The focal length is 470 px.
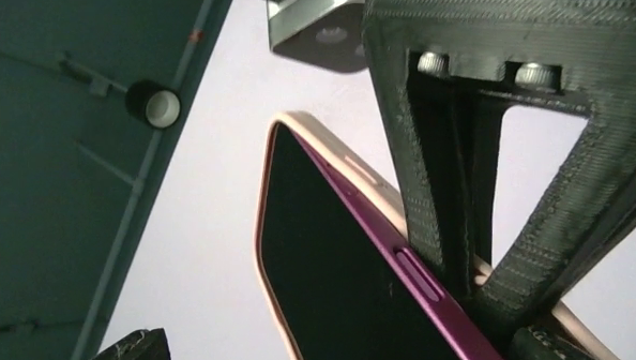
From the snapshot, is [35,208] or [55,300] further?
[55,300]

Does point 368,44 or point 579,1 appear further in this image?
point 368,44

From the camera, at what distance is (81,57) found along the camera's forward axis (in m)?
2.344

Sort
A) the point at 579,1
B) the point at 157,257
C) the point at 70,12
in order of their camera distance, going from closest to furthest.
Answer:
the point at 579,1 < the point at 157,257 < the point at 70,12

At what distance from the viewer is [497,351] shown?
9.4 centimetres

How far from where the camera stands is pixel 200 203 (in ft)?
2.139

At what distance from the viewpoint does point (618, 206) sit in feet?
0.236

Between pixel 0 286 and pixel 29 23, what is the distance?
1360 millimetres

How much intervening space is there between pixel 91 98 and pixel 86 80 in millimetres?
99

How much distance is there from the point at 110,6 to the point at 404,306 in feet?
8.642

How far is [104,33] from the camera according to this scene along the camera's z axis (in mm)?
2362

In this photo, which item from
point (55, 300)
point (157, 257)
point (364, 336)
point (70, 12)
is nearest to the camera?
point (364, 336)

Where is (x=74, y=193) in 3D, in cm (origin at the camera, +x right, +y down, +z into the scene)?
(-131.9, 7.3, 253.0)

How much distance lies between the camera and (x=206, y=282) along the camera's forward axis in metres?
0.619

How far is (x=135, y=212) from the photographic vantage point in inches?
106.78

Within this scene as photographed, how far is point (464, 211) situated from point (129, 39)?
2632 millimetres

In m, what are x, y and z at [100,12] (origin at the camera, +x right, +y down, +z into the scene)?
(-1.082, -0.833, 2.326)

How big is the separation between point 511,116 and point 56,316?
9.671 ft

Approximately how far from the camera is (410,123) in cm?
9.8

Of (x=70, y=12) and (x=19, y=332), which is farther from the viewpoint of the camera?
(x=19, y=332)

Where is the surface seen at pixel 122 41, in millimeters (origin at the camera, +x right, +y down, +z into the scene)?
(-1007, -715, 2412)

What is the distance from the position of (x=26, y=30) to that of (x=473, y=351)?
2640mm

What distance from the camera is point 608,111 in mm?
66
